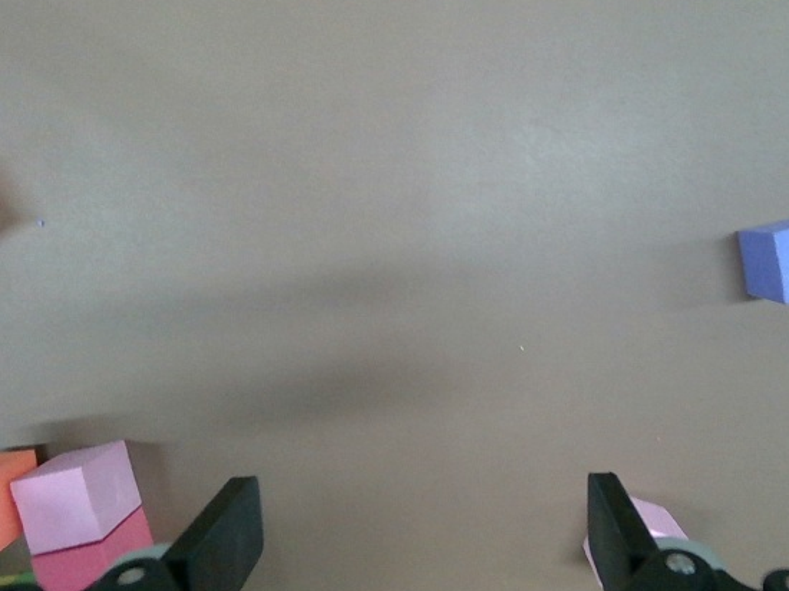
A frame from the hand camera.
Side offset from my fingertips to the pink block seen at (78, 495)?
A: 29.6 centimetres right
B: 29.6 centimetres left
B
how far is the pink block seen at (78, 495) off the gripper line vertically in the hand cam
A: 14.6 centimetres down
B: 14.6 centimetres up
A
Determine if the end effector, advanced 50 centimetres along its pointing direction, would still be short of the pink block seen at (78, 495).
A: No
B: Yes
A
